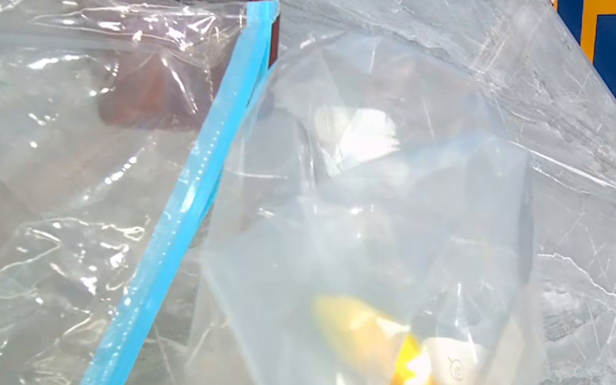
Prompt: What distance is the surface at <614, 349> from the camera at?
Response: I'd say 30 cm.

Prompt: Give the depth of the surface at <606, 355> relative to the camera.
Response: That's 29 cm.

Prompt: Estimate the distance from the camera to the surface at <432, 49>.
Response: That's 41 cm.

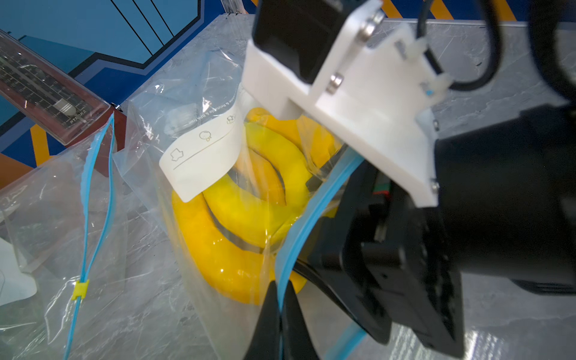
Prompt: What distance is the surface at <436, 16> from the camera at?
Response: I'd say 36 cm.

Prompt: Give the depth of the surface at <48, 96> relative to the camera.
Response: That's 26 cm.

Prompt: Estimate the distance from the camera to the surface at <268, 79>.
Response: That's 8 cm.

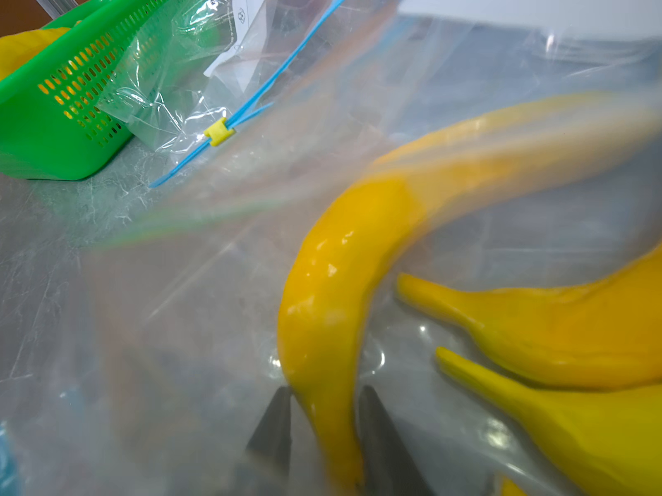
Prompt: What distance is the surface at <476, 387> from the camera at?
Response: I'd say 10 cm.

Prompt: Give the depth of the surface at <487, 471> relative to the camera.
Response: That's 9 cm.

Prompt: Estimate the distance from the camera to the surface at <485, 303>.
Response: That's 11 cm.

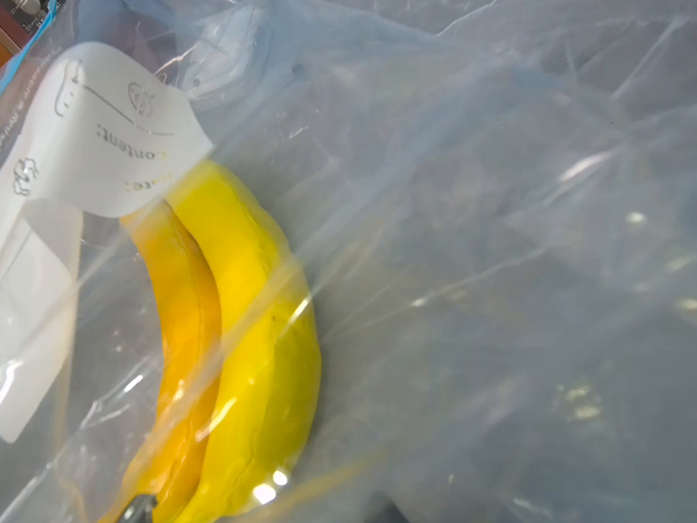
Prompt: What distance is the surface at <620, 286> from the camera at?
Response: I'd say 13 cm.

Prompt: Give the depth of the surface at <308, 459> relative to the camera.
Response: That's 15 cm.

Prompt: Estimate the distance from the camera to the surface at <313, 11>.
Response: That's 25 cm.

